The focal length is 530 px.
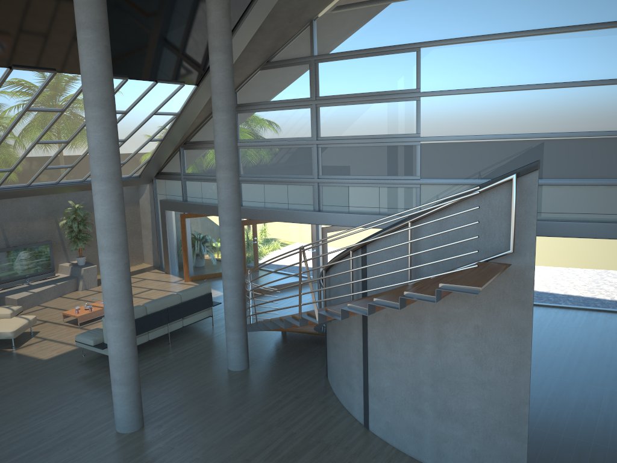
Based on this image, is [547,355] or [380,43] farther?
[380,43]

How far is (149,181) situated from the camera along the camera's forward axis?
1663cm

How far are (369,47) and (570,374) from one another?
7369 mm

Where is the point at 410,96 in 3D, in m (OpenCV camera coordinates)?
(2.09, -2.77, 10.94)

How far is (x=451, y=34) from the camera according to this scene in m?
10.5

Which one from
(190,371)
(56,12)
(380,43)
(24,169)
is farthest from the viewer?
(24,169)

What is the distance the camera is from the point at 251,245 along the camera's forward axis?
44.8 feet

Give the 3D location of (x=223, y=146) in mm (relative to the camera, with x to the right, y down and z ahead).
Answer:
(-1377, -1367, 8629)

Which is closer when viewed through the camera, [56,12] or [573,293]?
[56,12]

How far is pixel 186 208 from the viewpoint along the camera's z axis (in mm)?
15174

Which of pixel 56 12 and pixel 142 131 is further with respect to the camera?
pixel 142 131

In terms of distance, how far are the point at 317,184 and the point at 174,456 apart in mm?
7148

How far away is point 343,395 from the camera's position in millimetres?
7908

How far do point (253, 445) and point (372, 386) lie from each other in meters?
1.73

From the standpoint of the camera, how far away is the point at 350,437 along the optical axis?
23.3 ft

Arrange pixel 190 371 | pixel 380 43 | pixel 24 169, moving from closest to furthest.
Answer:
pixel 190 371 < pixel 380 43 < pixel 24 169

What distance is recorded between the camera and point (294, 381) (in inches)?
345

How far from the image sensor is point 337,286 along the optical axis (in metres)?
5.29

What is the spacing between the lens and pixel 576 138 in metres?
9.82

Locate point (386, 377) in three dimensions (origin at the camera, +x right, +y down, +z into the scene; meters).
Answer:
(0.99, 1.85, 6.79)

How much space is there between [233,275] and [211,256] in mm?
6827

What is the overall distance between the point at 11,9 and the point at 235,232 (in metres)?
4.55

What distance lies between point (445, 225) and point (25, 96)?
8064 millimetres
